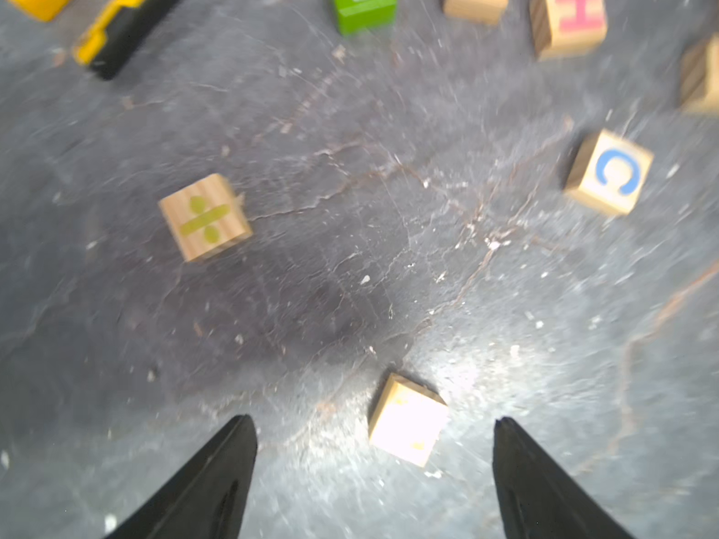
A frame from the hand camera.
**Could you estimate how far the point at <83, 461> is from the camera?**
16.0 centimeters

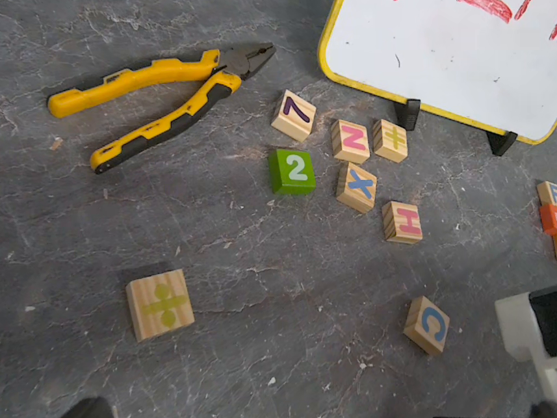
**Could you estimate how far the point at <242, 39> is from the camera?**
36.9 centimeters

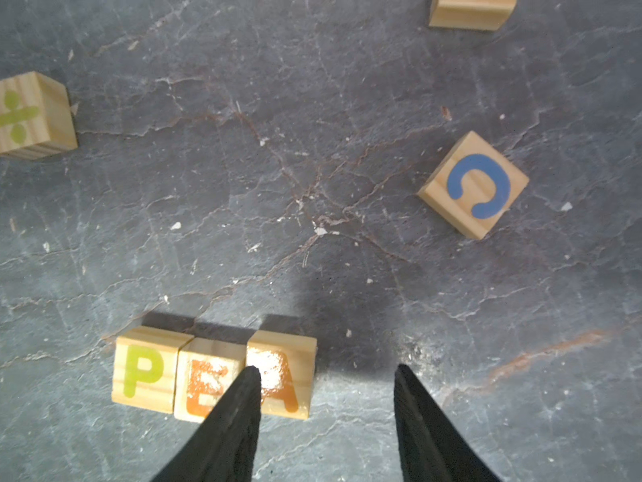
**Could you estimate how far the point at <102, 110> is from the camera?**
13.8 centimeters

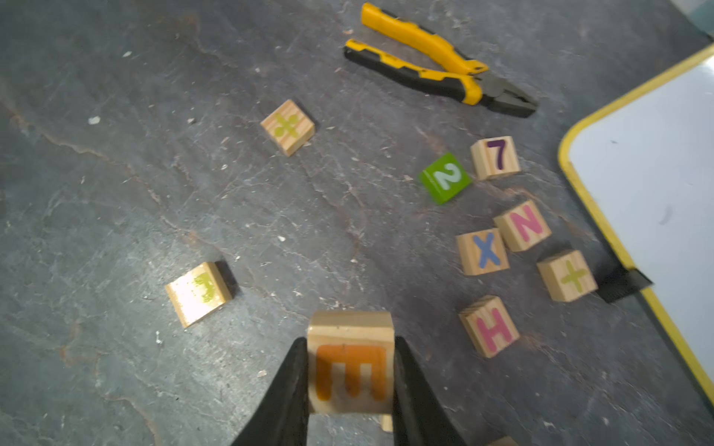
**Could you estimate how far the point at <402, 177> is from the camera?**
21.5 centimeters

